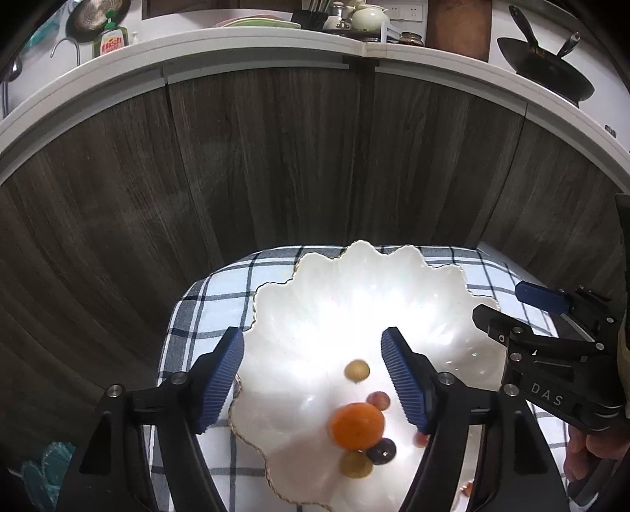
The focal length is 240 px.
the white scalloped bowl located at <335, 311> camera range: 268 mm
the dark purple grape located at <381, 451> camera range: 155 mm
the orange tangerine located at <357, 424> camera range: 161 mm
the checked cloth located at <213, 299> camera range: 295 mm
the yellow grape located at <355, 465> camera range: 144 mm
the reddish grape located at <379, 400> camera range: 188 mm
